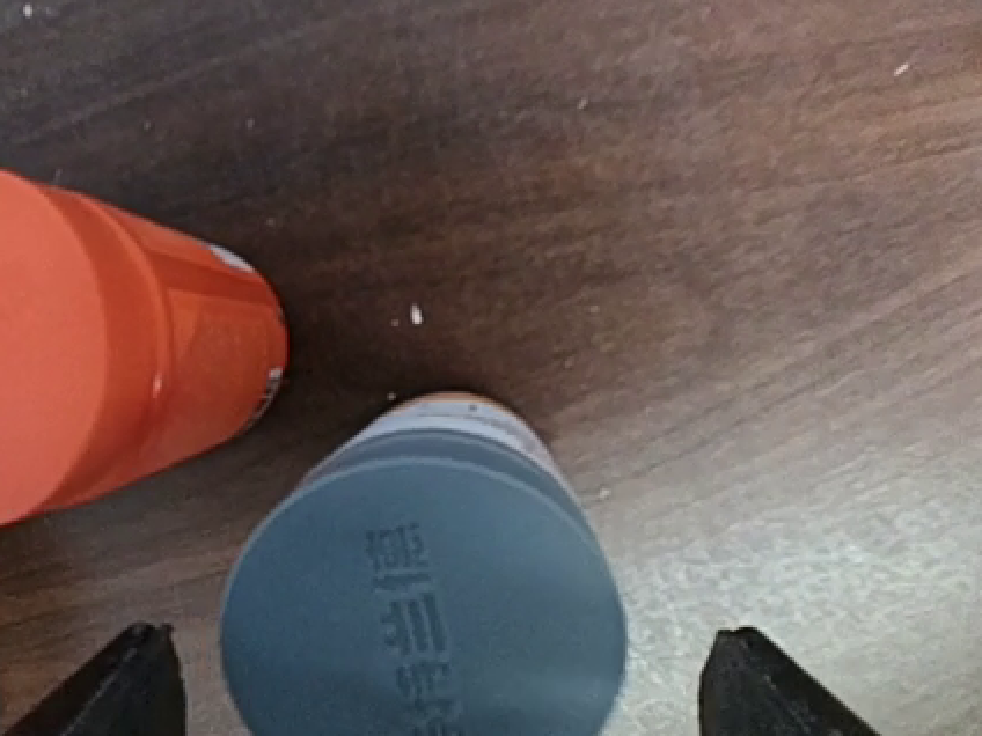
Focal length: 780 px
Prompt: Should the gripper move to the right or to the left in order to pull away from the orange bottle?
A) left B) right
Response: B

Prompt: what move in the camera's directions, left/right, up/down and forward/back, gets the orange bottle at pixel 40,348 to where the cap at pixel 422,642 is?
A) left 2.0 inches; down 1.4 inches; back 0.3 inches B) right 2.0 inches; up 1.4 inches; back 0.3 inches C) right 2.0 inches; down 1.4 inches; back 0.3 inches D) left 2.0 inches; up 1.4 inches; back 0.3 inches
Response: C

